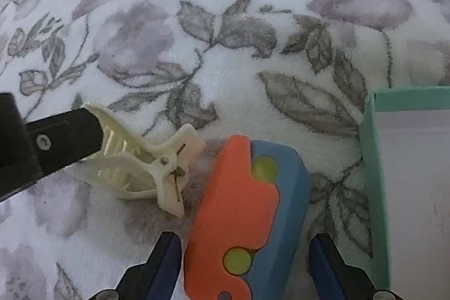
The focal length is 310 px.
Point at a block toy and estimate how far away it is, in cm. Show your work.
Location: (245, 231)
Opposite edges: (196, 211), (299, 243)
Size in the image = √((299 - 196)² + (243 - 211)²) = 108 px
Physical size ≈ 4.3 cm
Distance = focal length × physical size / size in the image = 310 × 4.3 / 108 = 12.3 cm
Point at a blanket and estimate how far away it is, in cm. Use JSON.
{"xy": [262, 16], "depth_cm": 17.4}
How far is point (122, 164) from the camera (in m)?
0.125
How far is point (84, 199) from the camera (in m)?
0.153
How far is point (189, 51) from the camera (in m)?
0.179
